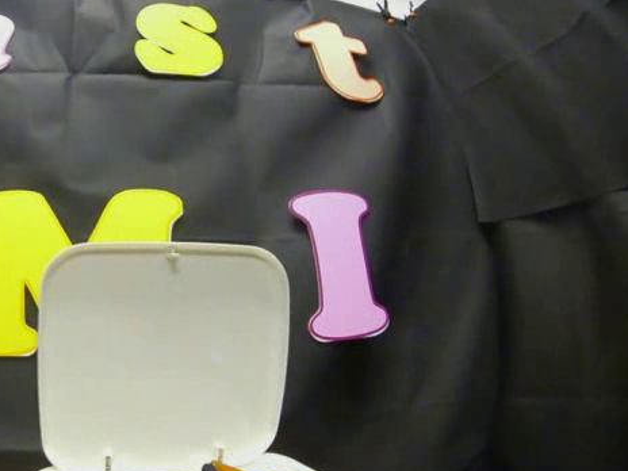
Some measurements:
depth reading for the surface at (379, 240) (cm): 82.8
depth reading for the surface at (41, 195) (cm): 56.8
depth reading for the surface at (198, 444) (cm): 27.6
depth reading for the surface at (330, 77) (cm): 92.3
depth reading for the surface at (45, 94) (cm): 61.6
